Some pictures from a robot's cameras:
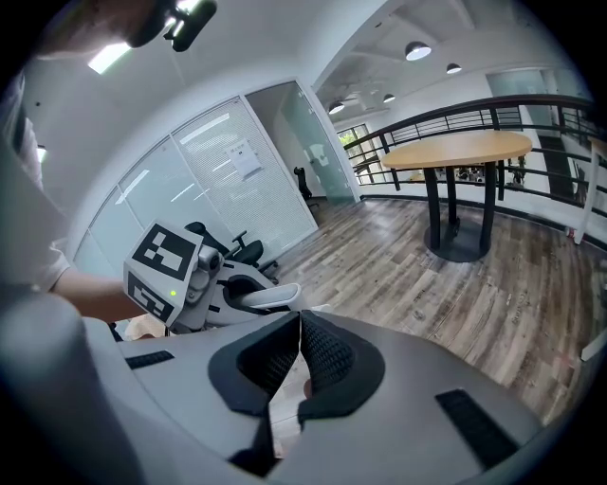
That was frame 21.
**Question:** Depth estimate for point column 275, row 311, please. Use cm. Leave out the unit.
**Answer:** 17

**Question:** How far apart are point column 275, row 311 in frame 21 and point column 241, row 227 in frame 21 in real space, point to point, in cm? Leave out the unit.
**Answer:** 193

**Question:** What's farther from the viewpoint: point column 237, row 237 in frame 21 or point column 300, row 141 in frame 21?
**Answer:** point column 300, row 141 in frame 21

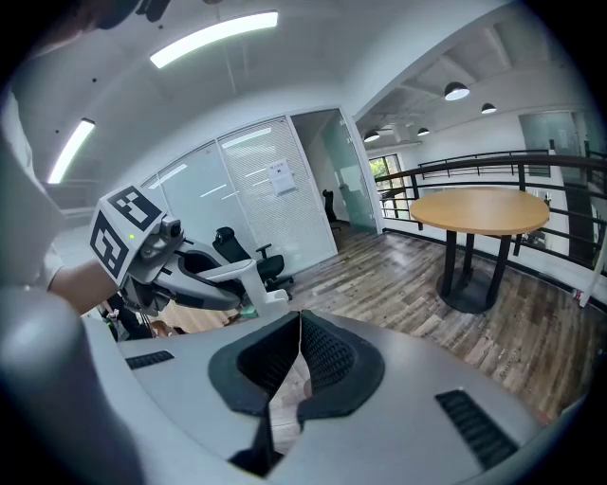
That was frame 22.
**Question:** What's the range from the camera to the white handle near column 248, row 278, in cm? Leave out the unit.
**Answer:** 16

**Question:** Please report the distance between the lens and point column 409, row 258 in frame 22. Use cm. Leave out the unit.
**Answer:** 151

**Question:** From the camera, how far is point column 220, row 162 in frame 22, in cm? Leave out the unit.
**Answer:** 176

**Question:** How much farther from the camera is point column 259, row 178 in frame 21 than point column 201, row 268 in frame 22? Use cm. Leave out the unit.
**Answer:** 166

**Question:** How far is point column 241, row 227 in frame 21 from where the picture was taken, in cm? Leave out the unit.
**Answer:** 191

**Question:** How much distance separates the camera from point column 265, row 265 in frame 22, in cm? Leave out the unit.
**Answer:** 171

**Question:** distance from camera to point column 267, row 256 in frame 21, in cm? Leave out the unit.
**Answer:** 213

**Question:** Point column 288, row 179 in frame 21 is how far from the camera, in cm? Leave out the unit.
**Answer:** 197

